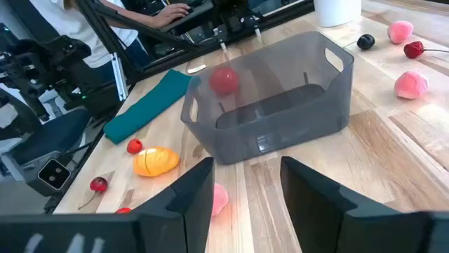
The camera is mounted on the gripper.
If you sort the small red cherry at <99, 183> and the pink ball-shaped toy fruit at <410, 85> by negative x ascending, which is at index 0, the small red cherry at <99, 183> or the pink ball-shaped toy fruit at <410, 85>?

the pink ball-shaped toy fruit

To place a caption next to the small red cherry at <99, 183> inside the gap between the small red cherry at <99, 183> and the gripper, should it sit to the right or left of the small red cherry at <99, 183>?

right

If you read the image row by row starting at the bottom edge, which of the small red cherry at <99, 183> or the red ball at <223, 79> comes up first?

the small red cherry

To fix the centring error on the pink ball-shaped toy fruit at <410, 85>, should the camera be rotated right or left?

right

